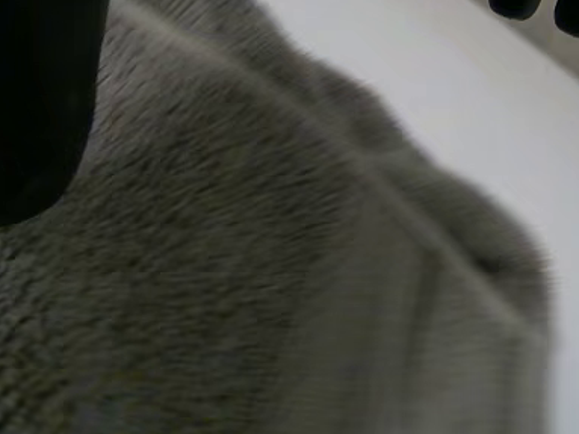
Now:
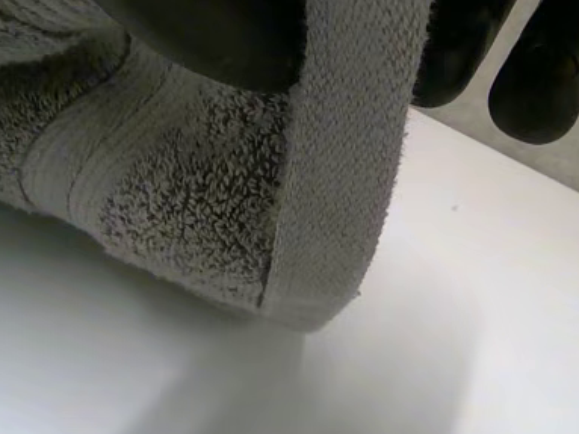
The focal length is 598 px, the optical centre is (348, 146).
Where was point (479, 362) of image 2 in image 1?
out of view
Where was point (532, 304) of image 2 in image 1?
out of view
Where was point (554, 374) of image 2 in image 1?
out of view
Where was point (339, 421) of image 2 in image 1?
out of view
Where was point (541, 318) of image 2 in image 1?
out of view
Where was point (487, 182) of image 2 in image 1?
out of view
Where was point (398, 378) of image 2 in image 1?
out of view
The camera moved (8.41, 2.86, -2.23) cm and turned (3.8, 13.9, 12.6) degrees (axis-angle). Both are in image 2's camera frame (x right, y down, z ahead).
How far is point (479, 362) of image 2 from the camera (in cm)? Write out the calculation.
Match in image 1: out of view, so can't triangulate
Estimated depth ≈ 26.8 cm
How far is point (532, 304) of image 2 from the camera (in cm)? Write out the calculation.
Match in image 1: out of view, so can't triangulate
Estimated depth ≈ 33.3 cm
